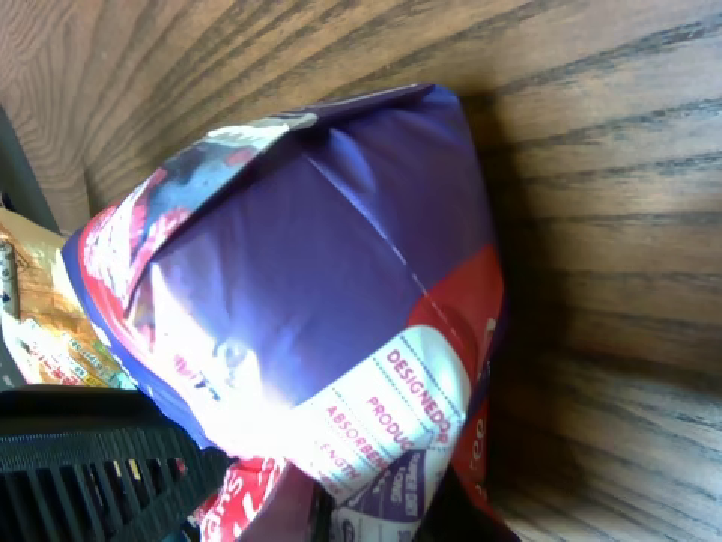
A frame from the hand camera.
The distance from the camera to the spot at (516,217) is 0.09 meters.
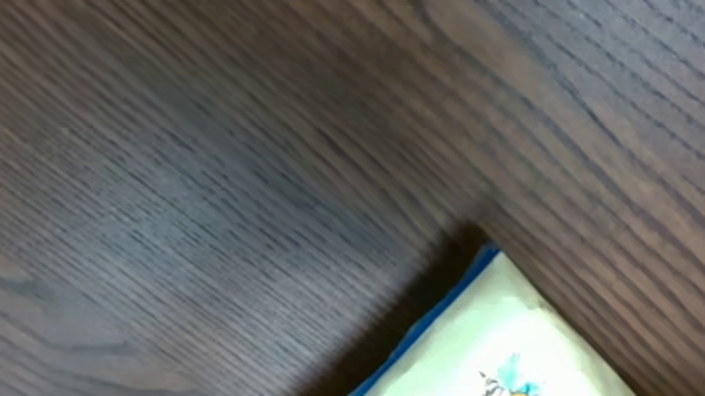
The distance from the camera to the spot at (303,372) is 0.22 meters.
